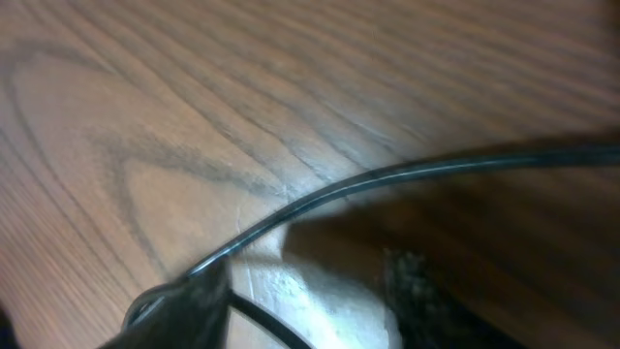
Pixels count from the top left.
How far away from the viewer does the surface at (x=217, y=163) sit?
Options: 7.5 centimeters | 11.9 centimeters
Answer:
11.9 centimeters
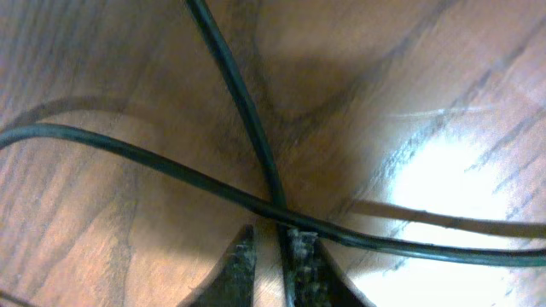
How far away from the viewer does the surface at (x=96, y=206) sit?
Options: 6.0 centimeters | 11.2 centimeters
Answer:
11.2 centimeters
